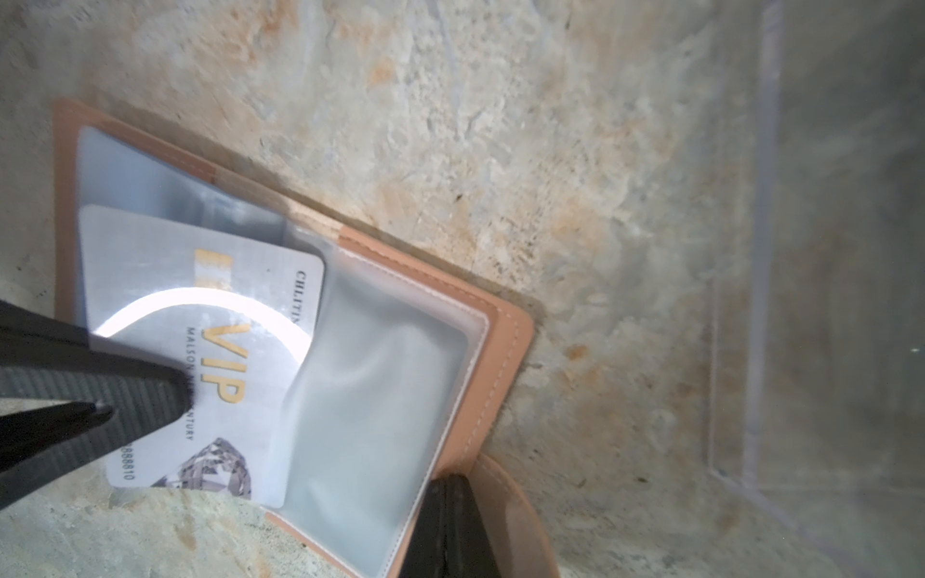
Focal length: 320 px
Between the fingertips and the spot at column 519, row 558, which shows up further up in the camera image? The fingertips.
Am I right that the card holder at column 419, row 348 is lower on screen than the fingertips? No.
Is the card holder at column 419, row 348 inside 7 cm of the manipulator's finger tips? Yes.
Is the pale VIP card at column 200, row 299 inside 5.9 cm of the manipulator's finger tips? No.
